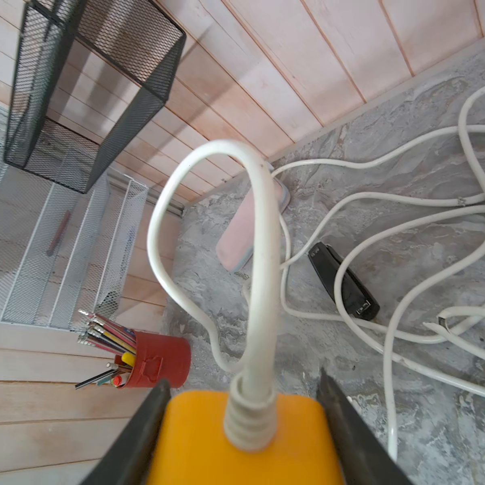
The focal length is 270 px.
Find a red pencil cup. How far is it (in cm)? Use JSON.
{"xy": [163, 359], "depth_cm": 50.2}
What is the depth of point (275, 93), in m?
0.450
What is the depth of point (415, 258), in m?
0.301
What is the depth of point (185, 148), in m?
0.590
